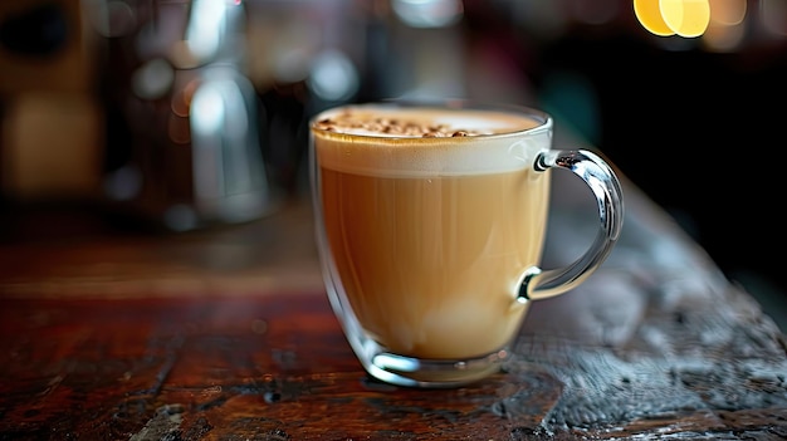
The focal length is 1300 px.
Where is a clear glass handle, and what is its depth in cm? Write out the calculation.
Position in the image: (606, 229)
Opposite edges: (557, 294), (599, 157)
Size in the image = √((599 - 557)² + (294 - 157)²) = 143 px
Actual size ≈ 5.0 cm
Depth = focal length · actual size / size in the image = 1300 · 5.0 / 143 = 45.5 cm
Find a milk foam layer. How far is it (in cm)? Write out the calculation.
Position in the image: (428, 140)
Opposite edges: (314, 142), (548, 142)
Size in the image = 548 - 314 = 234 px
Actual size ≈ 8.2 cm
Depth = focal length · actual size / size in the image = 1300 · 8.2 / 234 = 45.6 cm
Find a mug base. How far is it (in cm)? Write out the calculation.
Position in the image: (428, 368)
Opposite edges: (361, 363), (499, 370)
Size in the image = √((499 - 361)² + (370 - 363)²) = 138 px
Actual size ≈ 5.1 cm
Depth = focal length · actual size / size in the image = 1300 · 5.1 / 138 = 48.0 cm
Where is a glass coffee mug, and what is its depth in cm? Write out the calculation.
Position in the image: (443, 231)
Opposite edges: (372, 375), (506, 108)
Size in the image = √((506 - 372)² + (375 - 108)²) = 299 px
Actual size ≈ 10.7 cm
Depth = focal length · actual size / size in the image = 1300 · 10.7 / 299 = 46.5 cm
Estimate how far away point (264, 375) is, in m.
0.48
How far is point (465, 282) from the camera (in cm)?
46.5
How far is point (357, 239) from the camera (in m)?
0.47
